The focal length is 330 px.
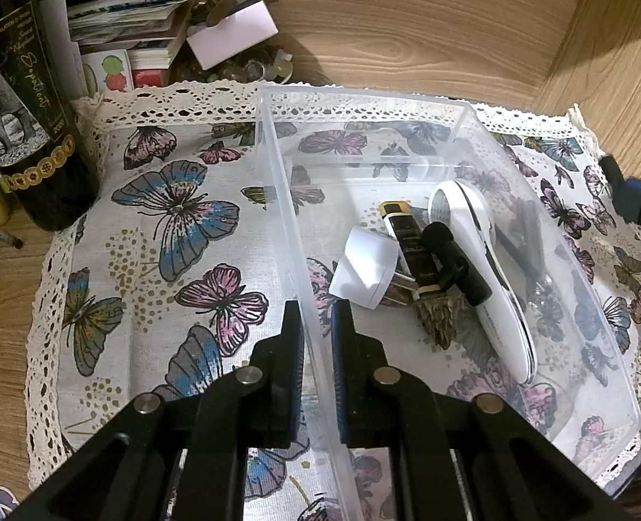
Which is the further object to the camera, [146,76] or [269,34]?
[269,34]

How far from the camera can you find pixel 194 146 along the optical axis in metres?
0.242

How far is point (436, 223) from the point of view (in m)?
0.206

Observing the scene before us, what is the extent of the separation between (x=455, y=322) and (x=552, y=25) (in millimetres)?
464

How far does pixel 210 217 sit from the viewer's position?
0.217 metres

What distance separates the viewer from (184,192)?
22.3 centimetres

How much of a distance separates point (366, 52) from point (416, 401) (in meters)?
0.377

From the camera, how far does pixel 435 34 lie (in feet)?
1.045

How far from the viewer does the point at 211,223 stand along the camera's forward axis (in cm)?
21.4

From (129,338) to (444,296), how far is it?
18.4 centimetres

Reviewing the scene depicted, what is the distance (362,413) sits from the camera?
74mm

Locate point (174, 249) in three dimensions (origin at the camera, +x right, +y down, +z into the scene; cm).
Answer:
(-9.4, -0.6, 19.9)

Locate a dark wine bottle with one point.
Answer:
(10,92)

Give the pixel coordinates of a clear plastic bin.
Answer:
[534,203]

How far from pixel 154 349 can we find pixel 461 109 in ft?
0.869

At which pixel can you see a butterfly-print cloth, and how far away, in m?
(155, 256), 0.195 m

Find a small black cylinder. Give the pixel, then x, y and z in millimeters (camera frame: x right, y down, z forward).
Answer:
[455,261], at (82, 2, 191)

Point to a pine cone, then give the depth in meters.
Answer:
(437, 316), 0.184 meters

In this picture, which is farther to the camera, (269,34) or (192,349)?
(269,34)

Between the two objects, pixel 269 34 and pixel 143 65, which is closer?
pixel 143 65

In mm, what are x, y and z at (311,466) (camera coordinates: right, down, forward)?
(-4, 105, 145)

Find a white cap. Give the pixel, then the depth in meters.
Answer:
(366,266), 0.171 meters

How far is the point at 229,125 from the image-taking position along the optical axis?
249 millimetres
